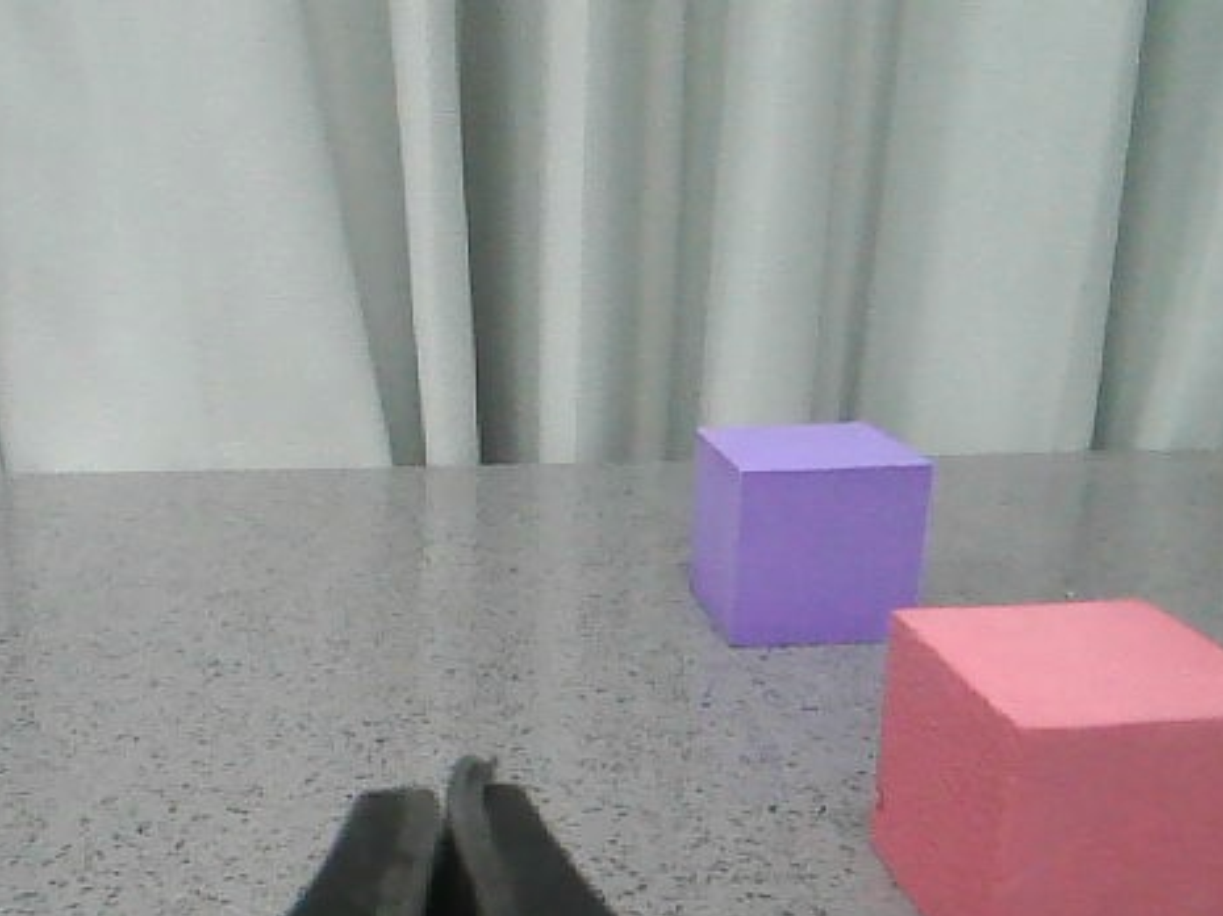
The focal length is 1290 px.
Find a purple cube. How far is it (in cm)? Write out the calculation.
Position in the image: (811, 511)
Edges: (695, 533), (924, 533)
Span in the image = 924 − 695 = 229 px
Real span ≈ 7.5 cm
Distance from the camera = focal length × real span / span in the image = 1290 × 7.5 / 229 = 42.2 cm
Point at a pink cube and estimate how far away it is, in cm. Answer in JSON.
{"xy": [1074, 817], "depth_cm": 23.8}
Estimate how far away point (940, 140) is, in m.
0.62
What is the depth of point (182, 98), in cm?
60.1
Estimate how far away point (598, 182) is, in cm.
62.5
